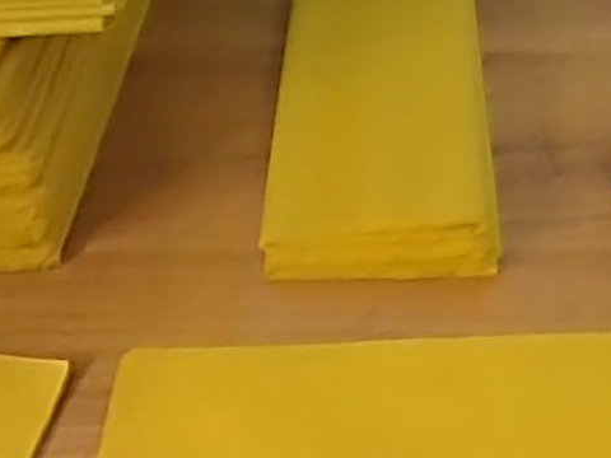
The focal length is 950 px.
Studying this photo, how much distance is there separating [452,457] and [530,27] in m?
0.358

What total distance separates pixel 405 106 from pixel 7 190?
0.710ft

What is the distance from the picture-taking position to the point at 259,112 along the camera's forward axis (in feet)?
2.020

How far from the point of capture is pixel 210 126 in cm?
61.1

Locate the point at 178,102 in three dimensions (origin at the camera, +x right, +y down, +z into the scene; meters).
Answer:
(-0.083, -0.083, 0.630)

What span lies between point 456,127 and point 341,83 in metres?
0.075

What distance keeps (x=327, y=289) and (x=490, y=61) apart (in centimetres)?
22.0

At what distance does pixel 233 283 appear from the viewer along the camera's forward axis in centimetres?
52.4

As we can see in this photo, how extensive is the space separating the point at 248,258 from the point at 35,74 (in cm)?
15.0

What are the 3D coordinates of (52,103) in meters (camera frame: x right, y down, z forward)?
(-0.137, -0.069, 0.528)

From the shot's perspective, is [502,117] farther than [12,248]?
Yes

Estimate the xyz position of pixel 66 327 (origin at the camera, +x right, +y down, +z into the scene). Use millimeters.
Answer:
(-124, 51, 506)

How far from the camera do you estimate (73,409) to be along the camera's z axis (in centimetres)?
47.3

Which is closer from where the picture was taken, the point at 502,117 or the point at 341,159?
the point at 341,159

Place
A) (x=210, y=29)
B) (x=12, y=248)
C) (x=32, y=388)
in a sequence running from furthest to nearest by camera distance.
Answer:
(x=210, y=29) → (x=12, y=248) → (x=32, y=388)

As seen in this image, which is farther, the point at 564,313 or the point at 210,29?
the point at 210,29

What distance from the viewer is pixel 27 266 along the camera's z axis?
53.8cm

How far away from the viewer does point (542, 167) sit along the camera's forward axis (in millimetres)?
553

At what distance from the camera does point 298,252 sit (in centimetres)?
50.0

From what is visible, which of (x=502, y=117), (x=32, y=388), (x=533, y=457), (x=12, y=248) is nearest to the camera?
(x=533, y=457)

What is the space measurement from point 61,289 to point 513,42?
0.342 meters

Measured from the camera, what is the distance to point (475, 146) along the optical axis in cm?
51.6

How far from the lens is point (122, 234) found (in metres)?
0.557
